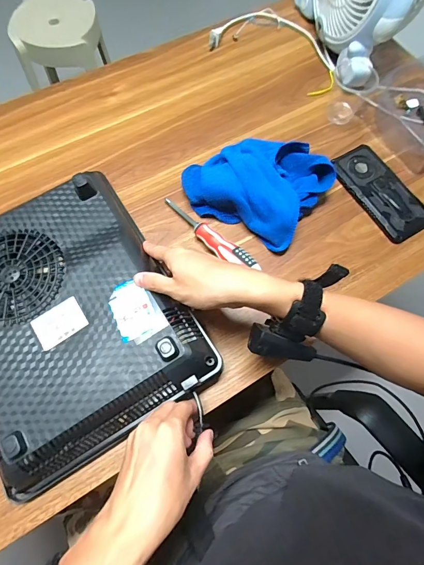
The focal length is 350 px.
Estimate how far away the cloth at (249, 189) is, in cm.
51.7
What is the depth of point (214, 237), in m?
0.476
